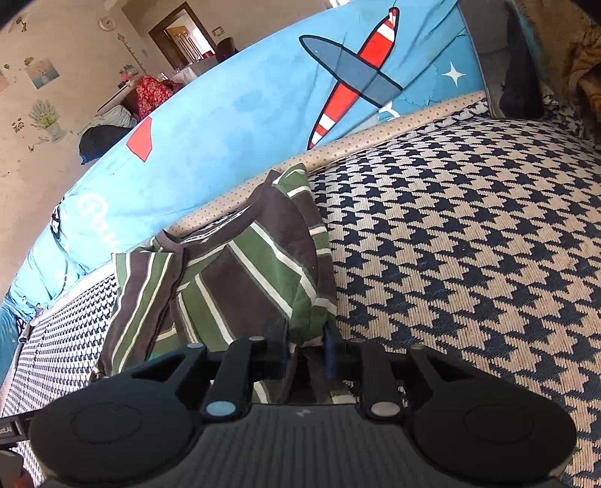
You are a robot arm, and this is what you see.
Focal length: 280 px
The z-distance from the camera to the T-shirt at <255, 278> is 8.8 inches.
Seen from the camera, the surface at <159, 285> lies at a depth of 11.7 inches.
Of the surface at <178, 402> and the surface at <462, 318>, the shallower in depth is the surface at <178, 402>.
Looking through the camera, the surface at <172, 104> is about 12.1 inches away.
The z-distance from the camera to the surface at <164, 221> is 15.5 inches.
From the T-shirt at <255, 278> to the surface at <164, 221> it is 10.1 inches.
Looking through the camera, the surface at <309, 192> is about 9.5 inches away.
